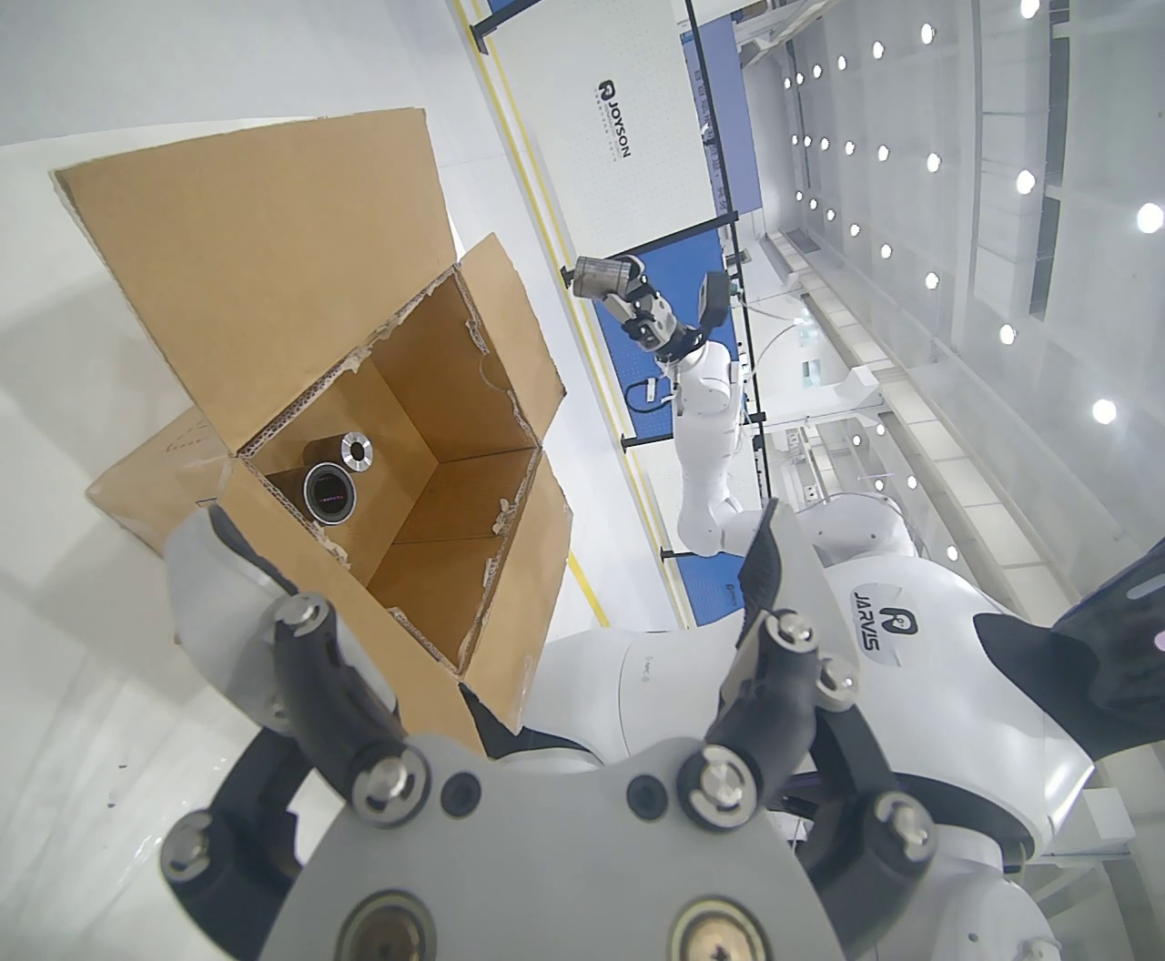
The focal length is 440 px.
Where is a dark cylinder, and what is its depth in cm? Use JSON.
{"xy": [329, 492], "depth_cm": 36.0}
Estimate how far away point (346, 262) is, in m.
0.258
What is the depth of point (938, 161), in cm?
419.0
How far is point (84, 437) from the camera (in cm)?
26.3
